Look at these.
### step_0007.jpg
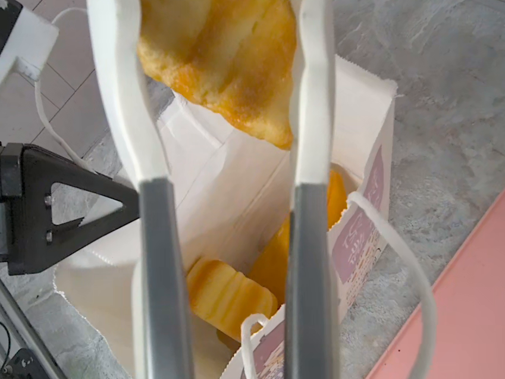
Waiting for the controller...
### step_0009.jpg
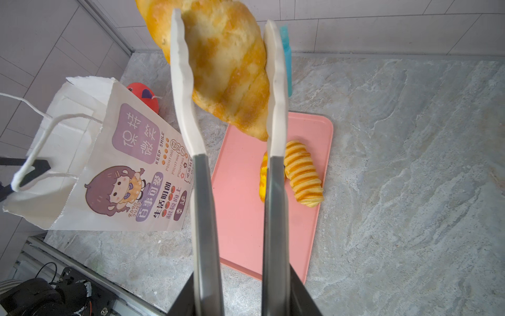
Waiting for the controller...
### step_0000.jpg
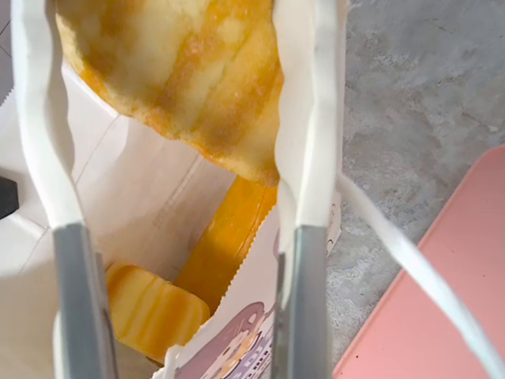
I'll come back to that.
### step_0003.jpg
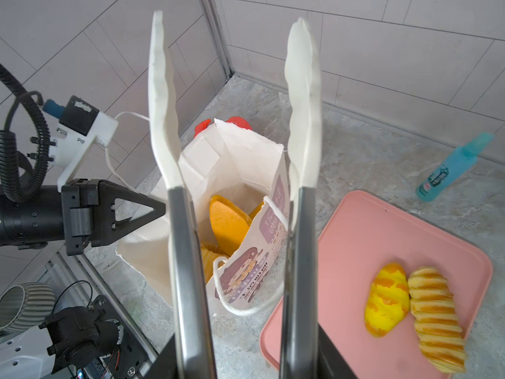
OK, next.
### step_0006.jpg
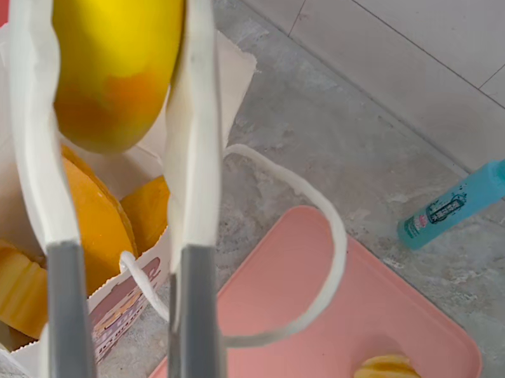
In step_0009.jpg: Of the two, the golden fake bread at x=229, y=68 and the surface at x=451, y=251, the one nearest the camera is the golden fake bread at x=229, y=68.
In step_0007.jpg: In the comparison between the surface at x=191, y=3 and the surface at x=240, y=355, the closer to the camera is the surface at x=191, y=3.
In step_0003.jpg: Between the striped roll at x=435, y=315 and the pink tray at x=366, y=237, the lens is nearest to the striped roll.
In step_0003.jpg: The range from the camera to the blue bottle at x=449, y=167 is 37 cm.
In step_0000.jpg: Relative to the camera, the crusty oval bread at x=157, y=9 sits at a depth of 11 cm.
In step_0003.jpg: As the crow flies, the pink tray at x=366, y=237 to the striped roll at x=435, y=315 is 16 cm.
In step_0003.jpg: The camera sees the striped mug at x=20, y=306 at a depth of 49 cm.
